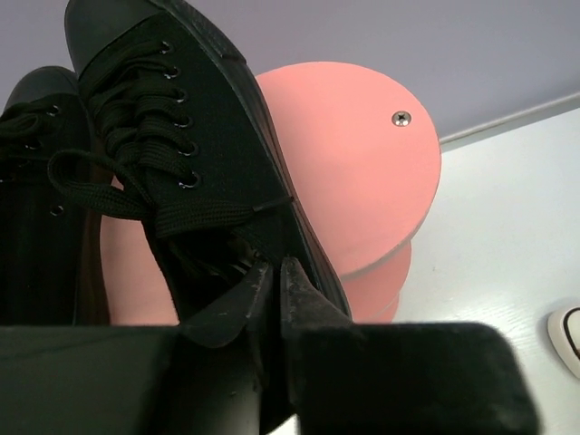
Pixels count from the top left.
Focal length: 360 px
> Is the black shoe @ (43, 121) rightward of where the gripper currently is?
nope
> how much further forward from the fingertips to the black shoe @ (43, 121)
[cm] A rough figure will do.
10 cm
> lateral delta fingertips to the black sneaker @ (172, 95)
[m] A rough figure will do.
0.05 m to the left
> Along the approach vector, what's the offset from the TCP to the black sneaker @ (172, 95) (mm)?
81 mm
